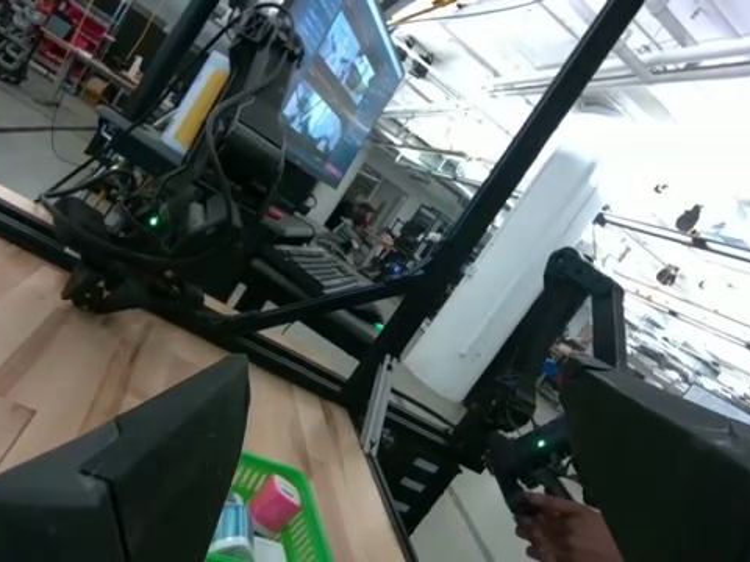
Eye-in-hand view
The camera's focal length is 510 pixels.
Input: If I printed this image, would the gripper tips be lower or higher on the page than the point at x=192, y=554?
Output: In the image, the gripper tips appear higher than the point at x=192, y=554.
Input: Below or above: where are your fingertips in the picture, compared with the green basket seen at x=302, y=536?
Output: In the picture, the fingertips are above the green basket seen at x=302, y=536.
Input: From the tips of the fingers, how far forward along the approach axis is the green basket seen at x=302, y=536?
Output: Something like 19.2 cm.
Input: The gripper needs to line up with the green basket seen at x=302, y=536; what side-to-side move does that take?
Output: Probably 5.4 cm left.
